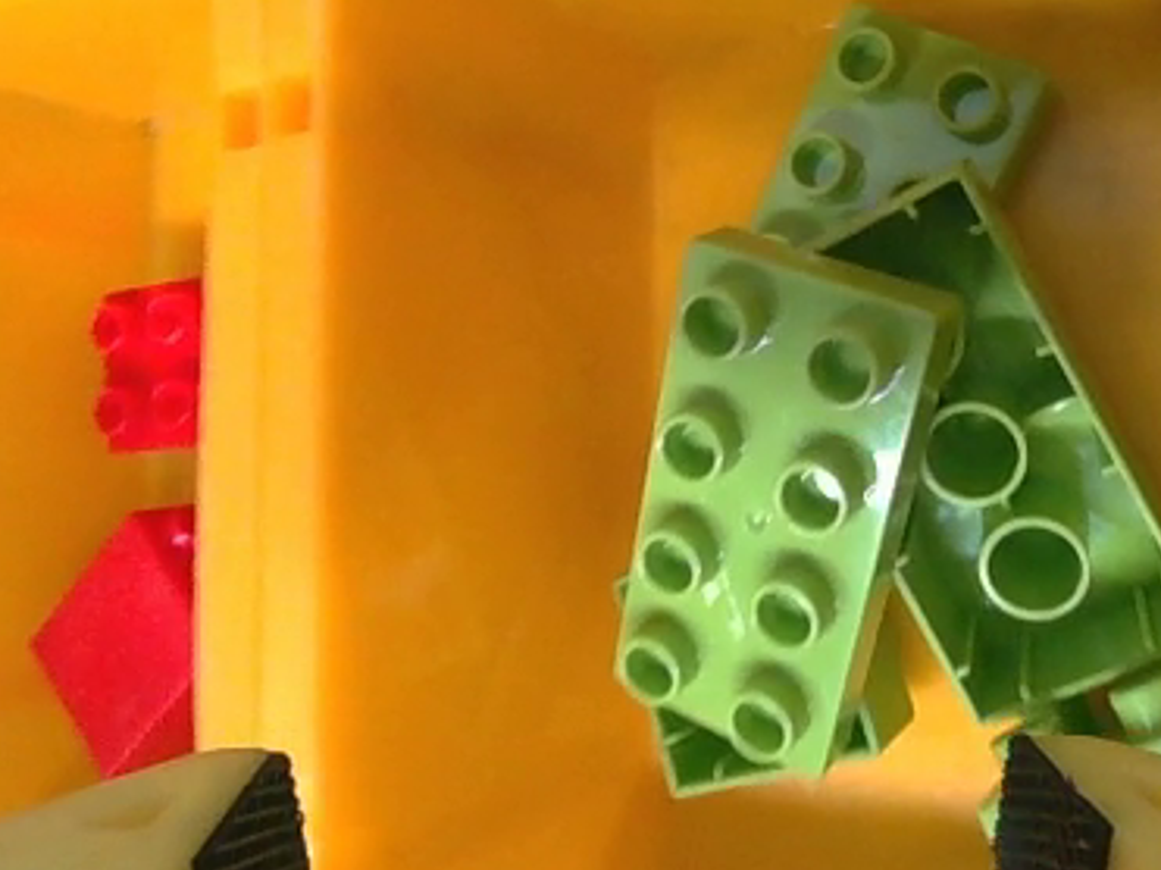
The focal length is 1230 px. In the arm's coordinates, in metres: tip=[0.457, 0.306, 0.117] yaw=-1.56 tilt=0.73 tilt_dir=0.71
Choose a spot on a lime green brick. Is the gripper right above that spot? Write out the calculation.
Lime green brick: at (1046, 586)
Going straight down, the gripper lands at: (901, 668)
Error right in the image ≈ 0.016 m
Error up in the image ≈ 0.009 m
Image right, in the arm's axes = (cos(yaw), sin(yaw)) = (cos(-1.56), sin(-1.56)) = (0.011, -1.000)
Image up, in the arm's axes = (-sin(yaw), cos(yaw)) = (1.000, 0.011)
Move = error right * image right + error up * image up = 0.016 * (0.011, -1.000) + 0.009 * (1.000, 0.011) = (0.009, -0.016) m
Goal = tip + move = (0.457, 0.306) + (0.009, -0.016) = (0.466, 0.290) m
Distance to move = sqrt(0.009^2 + (-0.016)^2) = 0.018 m
Lined up (within 0.02 m)? 0.018 < 0.02, so yes
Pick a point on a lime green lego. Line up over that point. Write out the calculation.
Lime green lego: at (808, 364)
Going straight down, the gripper lands at: (901, 668)
Error right in the image ≈ -0.004 m
Error up in the image ≈ 0.036 m
Image right, in the arm's axes = (cos(yaw), sin(yaw)) = (cos(-1.56), sin(-1.56)) = (0.011, -1.000)
Image up, in the arm's axes = (-sin(yaw), cos(yaw)) = (1.000, 0.011)
Move = error right * image right + error up * image up = -0.004 * (0.011, -1.000) + 0.036 * (1.000, 0.011) = (0.036, 0.004) m
Goal = tip + move = (0.457, 0.306) + (0.036, 0.004) = (0.493, 0.310) m
Distance to move = sqrt(0.036^2 + 0.004^2) = 0.036 m
Lined up before the move (within 0.02 m)? 0.036 >= 0.02, so no
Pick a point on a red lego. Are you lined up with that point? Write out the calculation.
Red lego: at (142, 327)
Going straight down, the gripper lands at: (901, 668)
Error right in the image ≈ -0.146 m
Error up in the image ≈ 0.051 m
Image right, in the arm's axes = (cos(yaw), sin(yaw)) = (cos(-1.56), sin(-1.56)) = (0.011, -1.000)
Image up, in the arm's axes = (-sin(yaw), cos(yaw)) = (1.000, 0.011)
Move = error right * image right + error up * image up = -0.146 * (0.011, -1.000) + 0.051 * (1.000, 0.011) = (0.049, 0.147) m
Goal = tip + move = (0.457, 0.306) + (0.049, 0.147) = (0.506, 0.453) m
Distance to move = sqrt(0.049^2 + 0.147^2) = 0.155 m
Lined up (within 0.02 m)? 0.155 >= 0.02, so no
